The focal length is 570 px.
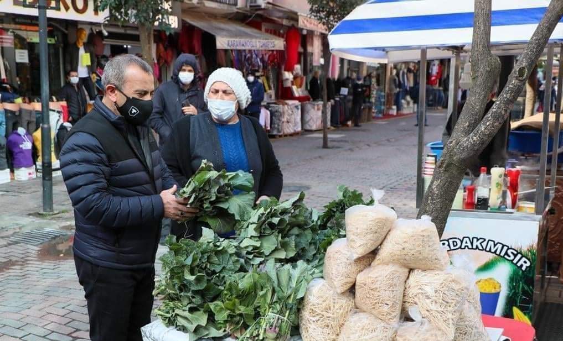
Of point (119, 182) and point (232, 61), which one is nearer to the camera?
point (119, 182)

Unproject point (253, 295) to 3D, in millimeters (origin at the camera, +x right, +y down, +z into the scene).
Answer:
(-112, 497, 2256)

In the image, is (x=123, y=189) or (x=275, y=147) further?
(x=275, y=147)

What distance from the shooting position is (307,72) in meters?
20.7

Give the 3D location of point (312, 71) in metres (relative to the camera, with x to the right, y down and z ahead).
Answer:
(1.14, -3.64, 20.84)

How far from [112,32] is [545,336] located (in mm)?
10897

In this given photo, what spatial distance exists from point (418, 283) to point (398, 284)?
73 millimetres

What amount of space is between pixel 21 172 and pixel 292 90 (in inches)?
417

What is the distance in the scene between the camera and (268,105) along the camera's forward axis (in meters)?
17.1

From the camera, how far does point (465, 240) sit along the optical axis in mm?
4102

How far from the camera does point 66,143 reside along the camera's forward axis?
8.65 feet

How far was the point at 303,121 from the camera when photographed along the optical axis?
759 inches

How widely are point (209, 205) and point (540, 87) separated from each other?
69.5ft

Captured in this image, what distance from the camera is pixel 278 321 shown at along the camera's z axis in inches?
85.7

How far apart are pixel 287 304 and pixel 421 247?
56 cm

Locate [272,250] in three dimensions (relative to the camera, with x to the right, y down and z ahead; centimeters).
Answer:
(-4, 35, 246)

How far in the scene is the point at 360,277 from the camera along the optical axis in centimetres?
213

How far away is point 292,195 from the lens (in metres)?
9.38

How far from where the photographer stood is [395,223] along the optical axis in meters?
2.19

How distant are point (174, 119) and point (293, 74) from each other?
13231mm

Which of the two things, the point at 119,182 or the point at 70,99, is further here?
the point at 70,99

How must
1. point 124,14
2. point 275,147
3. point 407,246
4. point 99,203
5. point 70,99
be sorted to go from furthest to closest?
point 275,147
point 70,99
point 124,14
point 99,203
point 407,246

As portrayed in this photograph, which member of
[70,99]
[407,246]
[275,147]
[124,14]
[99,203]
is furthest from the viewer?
[275,147]
